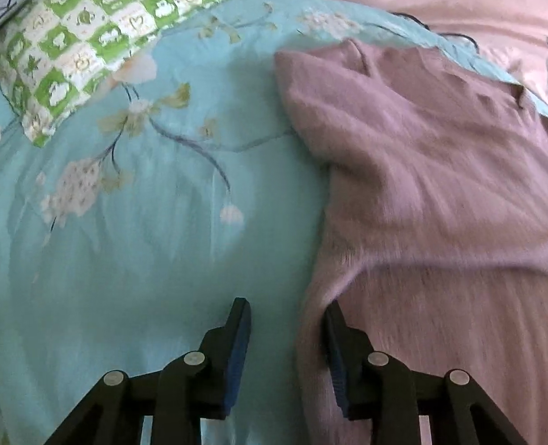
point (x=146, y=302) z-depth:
12 centimeters
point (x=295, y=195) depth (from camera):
16 centimeters
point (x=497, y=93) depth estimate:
24 centimeters
